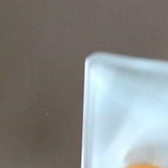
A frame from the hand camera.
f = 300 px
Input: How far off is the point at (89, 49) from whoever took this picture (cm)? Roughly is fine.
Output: 40 cm.
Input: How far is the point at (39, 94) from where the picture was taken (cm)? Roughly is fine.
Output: It's roughly 42 cm from the lens.
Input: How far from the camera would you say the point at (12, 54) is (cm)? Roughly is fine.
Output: 42 cm or so.
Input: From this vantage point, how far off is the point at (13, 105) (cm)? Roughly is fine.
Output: It's 44 cm away.
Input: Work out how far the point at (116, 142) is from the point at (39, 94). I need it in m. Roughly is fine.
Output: roughly 0.25 m
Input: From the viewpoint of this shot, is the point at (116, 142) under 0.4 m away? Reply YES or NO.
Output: YES
